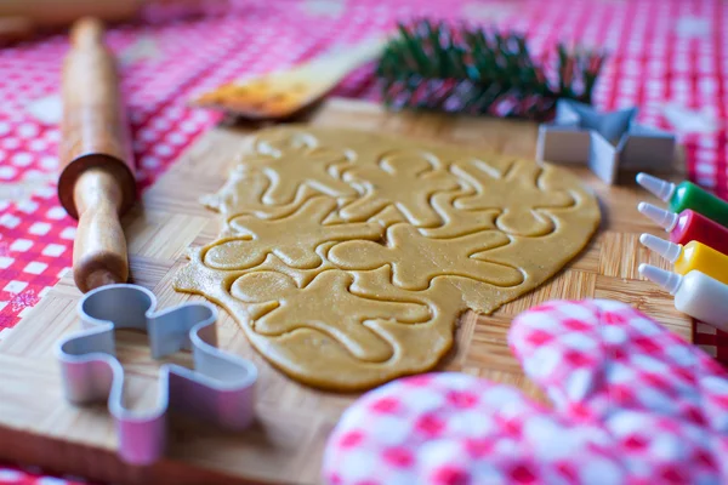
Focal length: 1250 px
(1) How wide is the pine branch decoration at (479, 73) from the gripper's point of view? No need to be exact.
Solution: Approx. 7 cm
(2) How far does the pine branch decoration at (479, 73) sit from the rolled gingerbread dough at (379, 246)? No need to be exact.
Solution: Approx. 26 cm
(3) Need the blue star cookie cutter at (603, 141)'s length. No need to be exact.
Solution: Approx. 10 cm
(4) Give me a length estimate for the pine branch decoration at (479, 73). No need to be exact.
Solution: Approx. 18 cm
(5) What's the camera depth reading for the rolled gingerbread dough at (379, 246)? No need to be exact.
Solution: Approx. 81 cm
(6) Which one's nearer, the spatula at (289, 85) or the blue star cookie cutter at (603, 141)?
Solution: The blue star cookie cutter
